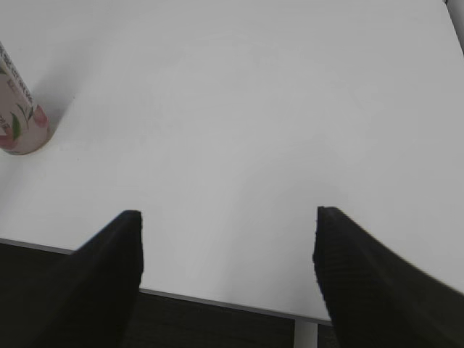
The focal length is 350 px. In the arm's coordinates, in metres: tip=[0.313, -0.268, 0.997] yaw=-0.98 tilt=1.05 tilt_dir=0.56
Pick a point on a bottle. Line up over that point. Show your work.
Bottle: at (23, 119)
Spot straight below the gripper: (212, 344)
Offset right in the picture ≈ -0.204 m
Offset up in the picture ≈ 0.211 m
Picture right, in the arm's axes = (cos(yaw), sin(yaw)) = (cos(-0.98), sin(-0.98)) = (0.557, -0.830)
Picture up, in the arm's axes = (-sin(yaw), cos(yaw)) = (0.830, 0.557)
Move = offset right × picture right + offset up × picture up = -0.204 × (0.557, -0.830) + 0.211 × (0.830, 0.557) = (0.062, 0.287) m
Goal = tip + move = (0.313, -0.268) + (0.062, 0.287) = (0.375, 0.019) m
Length of the move = √(0.062² + 0.287²) = 0.294 m
Lined up before moving (within 0.02 m)? 0.294 ≥ 0.02, so no
